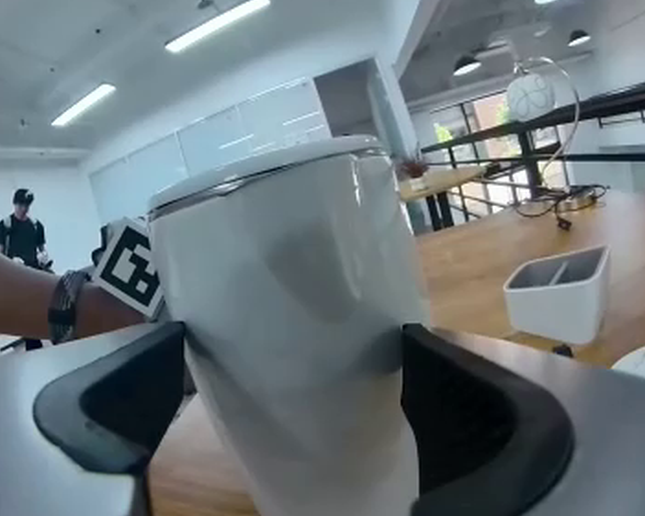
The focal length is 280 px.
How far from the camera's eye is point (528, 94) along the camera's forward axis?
1.793 ft

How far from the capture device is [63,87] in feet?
8.909

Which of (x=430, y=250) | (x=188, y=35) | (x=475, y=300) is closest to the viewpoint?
(x=475, y=300)

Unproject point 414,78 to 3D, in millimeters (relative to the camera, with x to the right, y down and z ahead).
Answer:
(2108, -3738, 5074)

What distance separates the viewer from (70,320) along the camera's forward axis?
196 millimetres

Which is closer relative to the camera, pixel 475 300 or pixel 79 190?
pixel 475 300

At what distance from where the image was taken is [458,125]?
19.319 ft

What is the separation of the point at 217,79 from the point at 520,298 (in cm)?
424.8

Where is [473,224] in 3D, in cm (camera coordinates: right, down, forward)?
(43.7, -8.0, 76.8)

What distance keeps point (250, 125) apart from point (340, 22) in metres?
1.892

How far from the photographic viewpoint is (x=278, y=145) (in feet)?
11.459

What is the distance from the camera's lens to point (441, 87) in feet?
16.660

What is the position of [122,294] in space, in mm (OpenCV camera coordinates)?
(-165, 38, 202)

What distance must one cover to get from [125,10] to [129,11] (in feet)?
0.222

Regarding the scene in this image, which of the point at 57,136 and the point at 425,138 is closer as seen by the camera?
the point at 57,136

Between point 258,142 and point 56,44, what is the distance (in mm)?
3156

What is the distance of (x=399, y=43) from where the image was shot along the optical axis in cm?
246.6

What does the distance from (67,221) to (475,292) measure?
559.8 cm

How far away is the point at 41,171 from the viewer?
3132mm

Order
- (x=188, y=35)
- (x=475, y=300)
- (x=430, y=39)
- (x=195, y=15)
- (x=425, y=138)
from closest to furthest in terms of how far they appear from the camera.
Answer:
(x=475, y=300) < (x=188, y=35) < (x=195, y=15) < (x=430, y=39) < (x=425, y=138)

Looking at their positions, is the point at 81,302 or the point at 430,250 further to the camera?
the point at 430,250

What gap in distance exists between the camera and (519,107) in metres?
0.588

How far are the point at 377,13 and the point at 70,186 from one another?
578.1 cm
